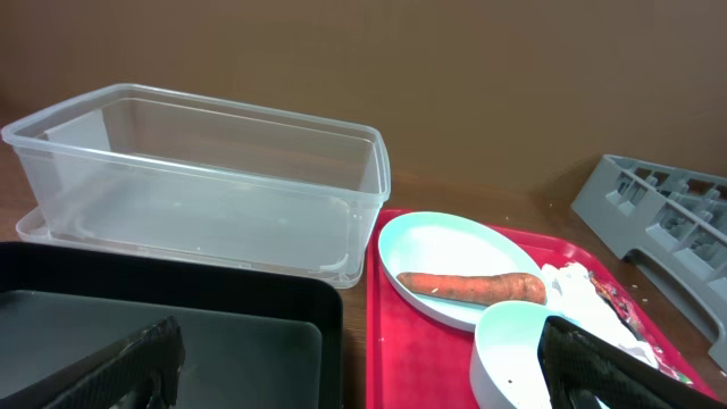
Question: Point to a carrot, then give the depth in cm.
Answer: (x=465, y=288), 35.1 centimeters

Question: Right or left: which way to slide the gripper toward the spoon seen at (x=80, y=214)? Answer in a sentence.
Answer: I don't see a spoon.

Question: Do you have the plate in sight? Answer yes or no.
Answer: Yes.

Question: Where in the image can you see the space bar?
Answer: I don't see the space bar anywhere in the frame.

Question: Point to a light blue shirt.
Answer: I can't tell, because I don't see any light blue shirt.

